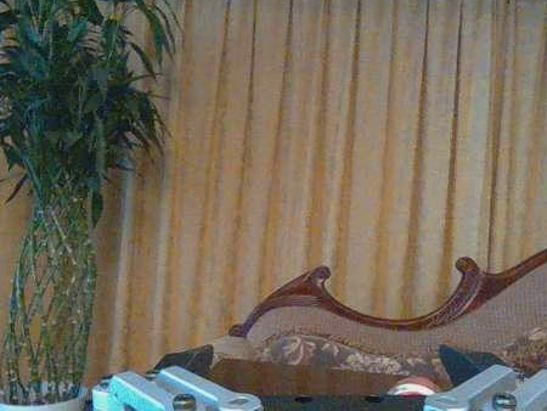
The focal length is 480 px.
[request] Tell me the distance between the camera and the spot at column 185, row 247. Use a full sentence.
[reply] Looking through the camera, the spot at column 185, row 247 is about 2.52 meters away.
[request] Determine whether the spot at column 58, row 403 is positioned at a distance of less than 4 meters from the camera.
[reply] Yep.
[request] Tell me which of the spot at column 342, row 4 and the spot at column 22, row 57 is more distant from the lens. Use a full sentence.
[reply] Depth comparison of the spot at column 342, row 4 and the spot at column 22, row 57: the farther is the spot at column 342, row 4.
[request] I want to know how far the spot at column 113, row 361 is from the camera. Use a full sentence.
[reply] Seen from the camera, the spot at column 113, row 361 lies at a depth of 2.48 meters.
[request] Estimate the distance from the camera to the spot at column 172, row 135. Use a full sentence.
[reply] The photo places the spot at column 172, row 135 at a depth of 2.55 meters.
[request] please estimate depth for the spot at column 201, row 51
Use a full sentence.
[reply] The spot at column 201, row 51 sits 2.59 meters from the camera.
